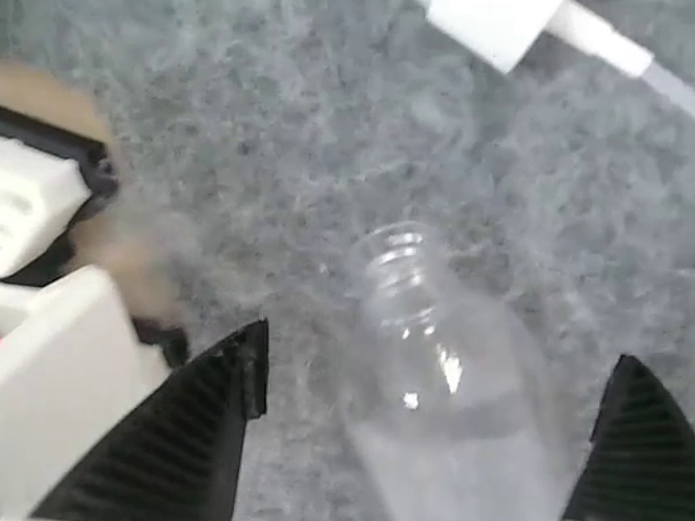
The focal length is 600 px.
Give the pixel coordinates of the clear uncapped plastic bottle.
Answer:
(456, 387)

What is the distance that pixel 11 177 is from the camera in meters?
0.13

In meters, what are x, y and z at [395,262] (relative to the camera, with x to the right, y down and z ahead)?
(0.011, 0.000, 0.143)

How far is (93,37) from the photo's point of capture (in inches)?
5.40

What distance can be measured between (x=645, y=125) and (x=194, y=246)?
0.353 feet

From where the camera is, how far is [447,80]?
0.12 metres

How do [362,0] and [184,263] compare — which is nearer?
[362,0]

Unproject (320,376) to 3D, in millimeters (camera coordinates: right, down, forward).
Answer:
(-7, 32, 165)

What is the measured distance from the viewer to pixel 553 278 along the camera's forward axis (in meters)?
0.14

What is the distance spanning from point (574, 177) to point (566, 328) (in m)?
0.04

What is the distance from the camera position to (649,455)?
0.307 feet

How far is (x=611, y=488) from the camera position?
0.09 meters

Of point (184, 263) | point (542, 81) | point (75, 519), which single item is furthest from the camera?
point (184, 263)

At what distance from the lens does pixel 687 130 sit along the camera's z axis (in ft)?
0.38

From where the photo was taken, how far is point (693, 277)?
126 millimetres

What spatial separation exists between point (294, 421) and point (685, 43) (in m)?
0.13

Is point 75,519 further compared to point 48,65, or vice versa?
point 48,65

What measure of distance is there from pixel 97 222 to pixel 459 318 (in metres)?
0.10
